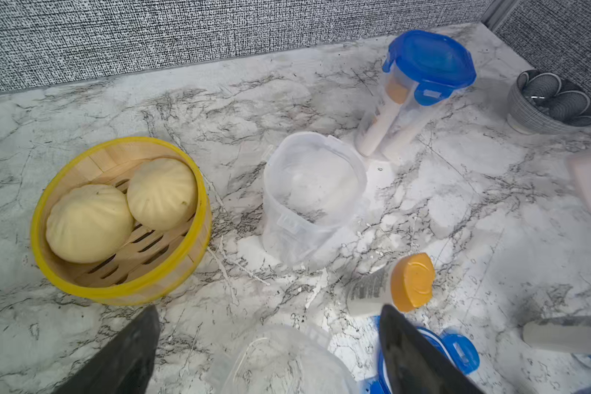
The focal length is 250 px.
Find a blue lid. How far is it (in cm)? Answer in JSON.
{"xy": [431, 58], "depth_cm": 25.8}
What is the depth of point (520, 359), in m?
0.261
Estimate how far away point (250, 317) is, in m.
0.260
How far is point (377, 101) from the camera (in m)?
0.306
